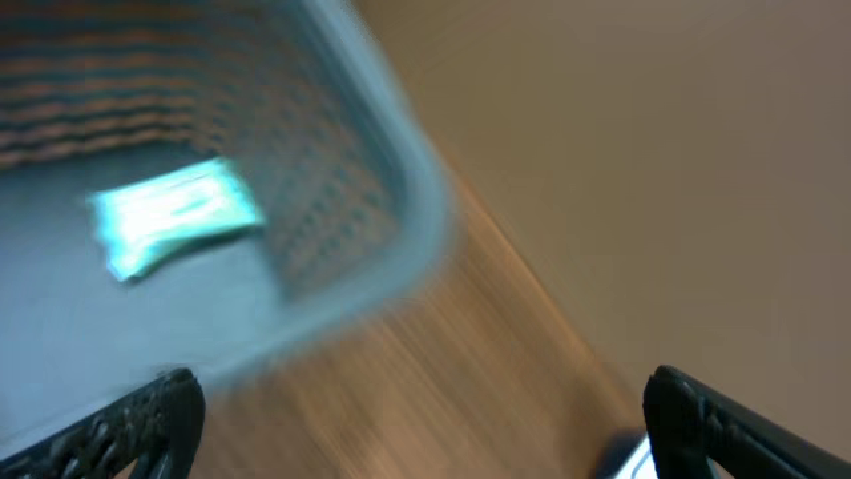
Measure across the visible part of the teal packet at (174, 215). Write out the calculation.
Physical span ≈ 7.3 cm
Edges: (158, 177), (187, 246)
Span in the image = √((187 - 158)² + (246 - 177)²) = 75 px
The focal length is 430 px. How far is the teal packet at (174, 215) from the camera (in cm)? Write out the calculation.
Distance from the camera = focal length · physical span / span in the image = 430 · 7.3 / 75 = 41.9 cm
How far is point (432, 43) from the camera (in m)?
0.603
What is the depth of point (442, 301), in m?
0.567
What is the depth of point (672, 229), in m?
0.490
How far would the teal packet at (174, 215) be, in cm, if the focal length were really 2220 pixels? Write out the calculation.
Distance from the camera = focal length · physical span / span in the image = 2220 · 7.3 / 75 = 216.1 cm
